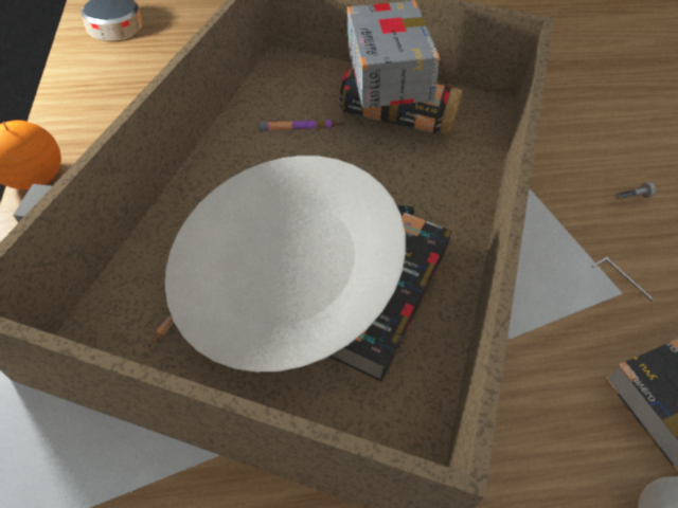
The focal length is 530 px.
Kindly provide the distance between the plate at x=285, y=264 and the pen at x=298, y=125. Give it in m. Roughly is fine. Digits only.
0.26
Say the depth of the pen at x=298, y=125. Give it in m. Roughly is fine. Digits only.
0.70
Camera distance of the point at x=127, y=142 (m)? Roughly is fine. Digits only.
0.53
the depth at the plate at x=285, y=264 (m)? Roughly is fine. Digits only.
0.51
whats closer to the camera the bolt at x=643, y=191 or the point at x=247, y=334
point at x=247, y=334
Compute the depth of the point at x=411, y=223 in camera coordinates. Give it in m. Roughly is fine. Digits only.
0.57
